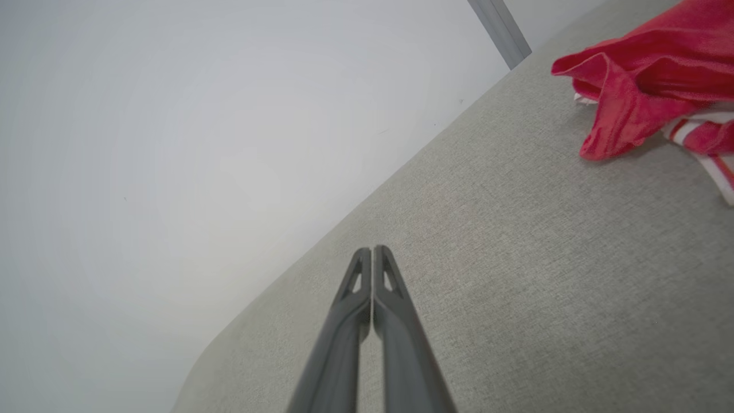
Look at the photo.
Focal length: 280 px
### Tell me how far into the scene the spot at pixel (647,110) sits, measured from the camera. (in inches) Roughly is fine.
6 in

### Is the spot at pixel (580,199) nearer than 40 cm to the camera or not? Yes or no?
yes

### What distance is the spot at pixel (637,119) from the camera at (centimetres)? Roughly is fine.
15 cm

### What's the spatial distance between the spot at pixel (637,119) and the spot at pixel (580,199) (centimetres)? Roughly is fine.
6 cm

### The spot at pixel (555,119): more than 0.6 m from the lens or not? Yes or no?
no

